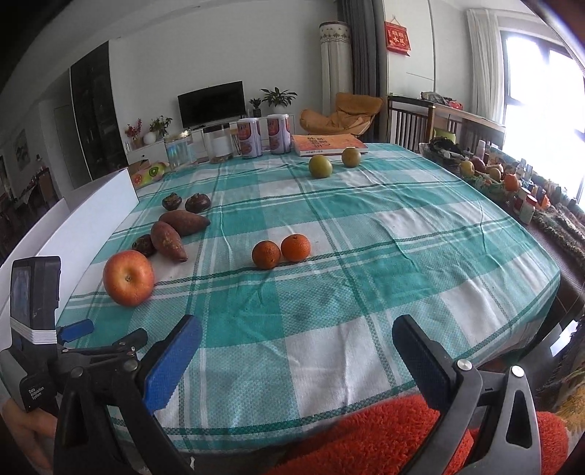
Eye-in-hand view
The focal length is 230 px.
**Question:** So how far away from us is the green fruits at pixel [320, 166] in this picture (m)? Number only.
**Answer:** 0.435

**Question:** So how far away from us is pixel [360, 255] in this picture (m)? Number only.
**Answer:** 0.268

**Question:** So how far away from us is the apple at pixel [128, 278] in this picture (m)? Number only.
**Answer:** 0.196

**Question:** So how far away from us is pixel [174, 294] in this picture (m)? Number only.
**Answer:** 0.232

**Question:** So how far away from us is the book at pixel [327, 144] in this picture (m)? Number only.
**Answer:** 0.599

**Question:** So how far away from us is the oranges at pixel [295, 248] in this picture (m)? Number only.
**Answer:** 0.257

